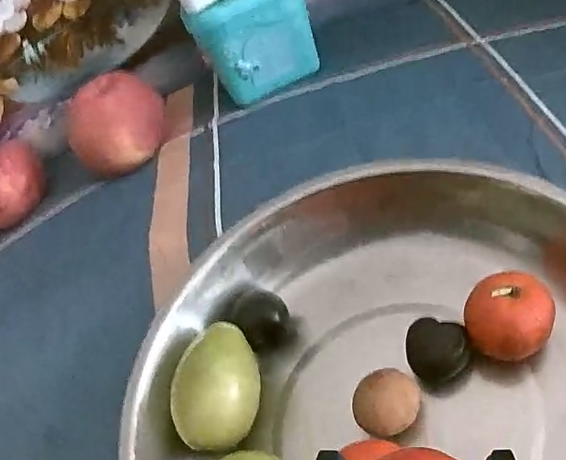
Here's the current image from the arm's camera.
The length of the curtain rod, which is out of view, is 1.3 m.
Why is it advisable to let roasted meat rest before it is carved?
Resting allows the meat to retain more of its juices when it is cut.
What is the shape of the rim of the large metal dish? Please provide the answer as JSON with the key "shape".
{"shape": "round"}
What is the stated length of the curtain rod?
1.3 m
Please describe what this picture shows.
The picture shows a shiny metal dish holding several fruit-like items on a blue surface with pale lines, with two reddish fruit-like objects and a turquoise container beyond it.
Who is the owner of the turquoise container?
Cannot be determined from the photo.
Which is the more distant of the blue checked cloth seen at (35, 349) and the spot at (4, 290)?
the spot at (4, 290)
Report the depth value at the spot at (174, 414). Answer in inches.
7.8 in
